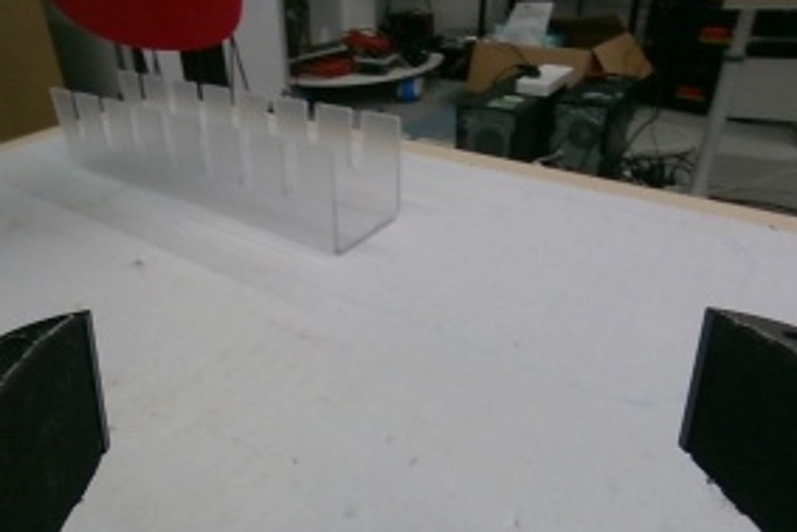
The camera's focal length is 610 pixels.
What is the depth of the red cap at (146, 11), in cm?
36.8
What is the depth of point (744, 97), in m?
1.560
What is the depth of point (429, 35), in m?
3.240
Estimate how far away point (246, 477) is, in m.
0.229
